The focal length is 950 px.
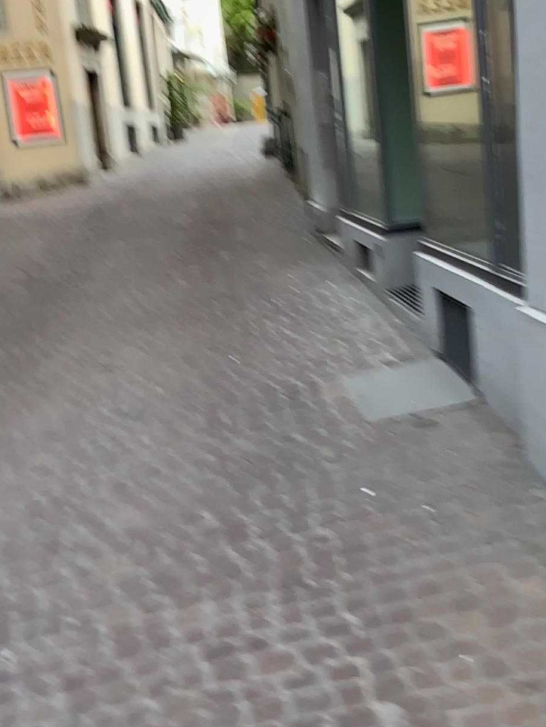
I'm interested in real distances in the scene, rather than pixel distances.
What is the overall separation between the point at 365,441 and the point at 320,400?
600 mm

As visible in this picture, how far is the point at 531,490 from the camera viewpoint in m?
3.39

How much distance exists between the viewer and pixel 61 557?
3511 mm

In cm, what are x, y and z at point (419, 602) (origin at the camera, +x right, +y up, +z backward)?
(42, -69, -284)

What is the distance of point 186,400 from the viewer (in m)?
4.92

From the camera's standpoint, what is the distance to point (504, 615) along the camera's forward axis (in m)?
2.70

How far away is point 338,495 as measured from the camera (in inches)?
142

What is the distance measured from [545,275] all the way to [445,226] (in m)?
1.83

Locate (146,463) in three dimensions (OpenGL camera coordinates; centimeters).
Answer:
(-56, -44, -421)

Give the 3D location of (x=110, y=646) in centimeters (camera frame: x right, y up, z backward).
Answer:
(-49, -85, -290)

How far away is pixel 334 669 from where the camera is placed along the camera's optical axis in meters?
2.61

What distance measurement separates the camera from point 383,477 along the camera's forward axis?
370 cm

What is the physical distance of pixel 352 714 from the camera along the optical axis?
2.42 metres

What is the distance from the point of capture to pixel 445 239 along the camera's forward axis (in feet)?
16.3
